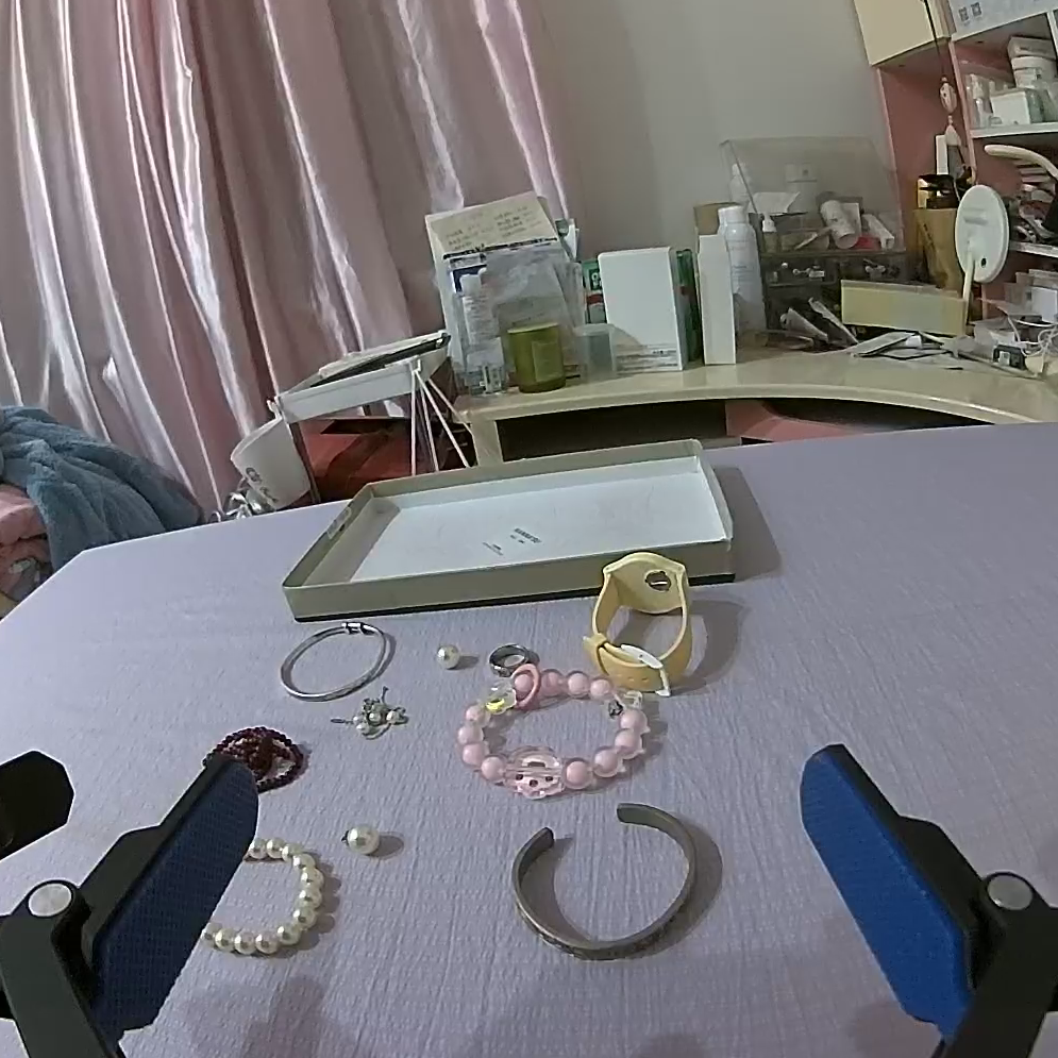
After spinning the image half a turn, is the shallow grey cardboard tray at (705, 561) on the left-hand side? Yes.
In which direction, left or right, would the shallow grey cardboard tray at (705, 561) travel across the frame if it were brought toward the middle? Left.
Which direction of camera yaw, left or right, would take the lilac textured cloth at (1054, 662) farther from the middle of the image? Left.
